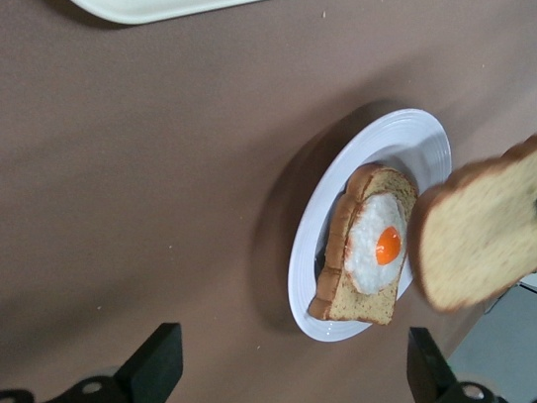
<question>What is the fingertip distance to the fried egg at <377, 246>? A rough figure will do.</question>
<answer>~17 cm</answer>
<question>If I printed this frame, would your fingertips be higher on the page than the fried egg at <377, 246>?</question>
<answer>no</answer>
